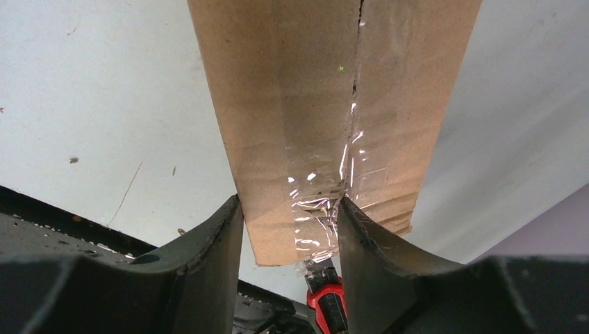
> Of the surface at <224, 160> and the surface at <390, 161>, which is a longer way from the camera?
surface at <224, 160>
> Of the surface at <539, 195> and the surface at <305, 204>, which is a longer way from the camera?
surface at <539, 195>
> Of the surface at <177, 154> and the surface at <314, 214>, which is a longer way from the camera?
surface at <177, 154>
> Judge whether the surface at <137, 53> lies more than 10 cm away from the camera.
yes
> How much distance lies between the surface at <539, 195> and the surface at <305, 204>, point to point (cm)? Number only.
65.7
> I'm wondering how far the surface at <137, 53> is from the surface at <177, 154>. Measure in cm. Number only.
8.2
